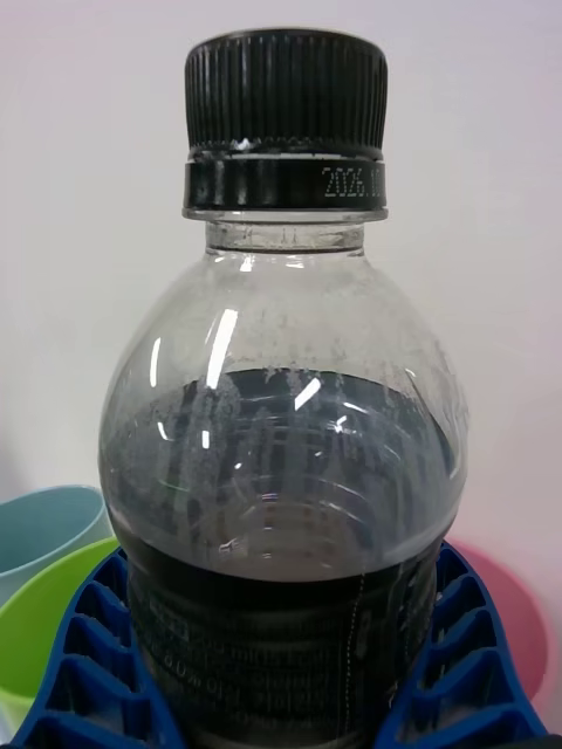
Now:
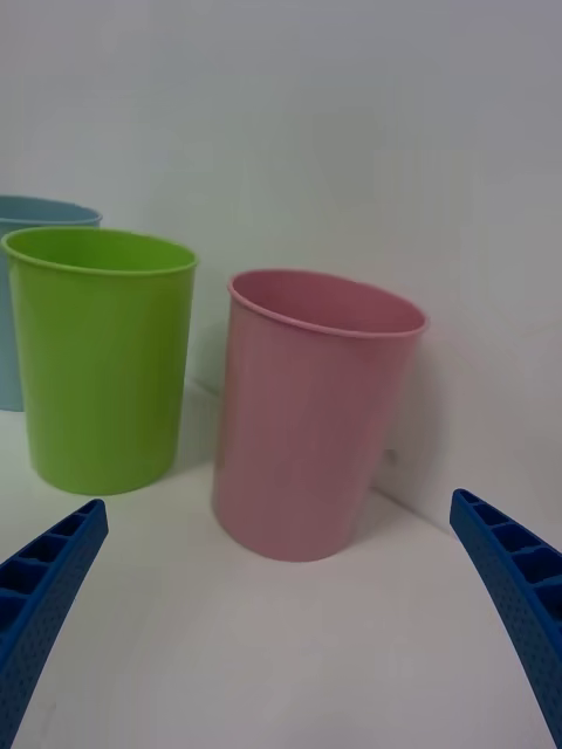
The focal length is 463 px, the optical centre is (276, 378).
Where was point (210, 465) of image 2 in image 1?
out of view
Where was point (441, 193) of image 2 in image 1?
[492, 411]
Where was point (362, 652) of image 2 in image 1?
out of view
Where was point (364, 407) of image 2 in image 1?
out of view
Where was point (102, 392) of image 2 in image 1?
out of view
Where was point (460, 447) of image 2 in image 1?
out of view
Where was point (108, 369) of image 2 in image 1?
out of view
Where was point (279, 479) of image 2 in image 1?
out of view
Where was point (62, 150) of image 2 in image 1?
[66, 406]
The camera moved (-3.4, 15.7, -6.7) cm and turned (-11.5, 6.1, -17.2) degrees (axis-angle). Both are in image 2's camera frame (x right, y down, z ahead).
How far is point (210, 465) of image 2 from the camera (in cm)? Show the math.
Same point in image 1: out of view, so can't triangulate
Estimated depth: about 51.8 cm
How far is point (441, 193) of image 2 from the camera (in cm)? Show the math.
Same point in image 1: (492, 411)
Lens distortion: small
Corrected for the turn = (492, 411) rotated by (11.5, -6.1, 17.2) degrees = (429, 372)
Shift in y = 372 - 193 = 179 px
Pixels from centre = 372 - 378 = -6 px
Depth = (focal length * move down - pixels from centre * move ahead) / shift = (463 * 15.7 - (-6) * (-6.7)) / 179 = (7269.1 - 40.2) / 179 = 7228.9 / 179 = 40.4 cm
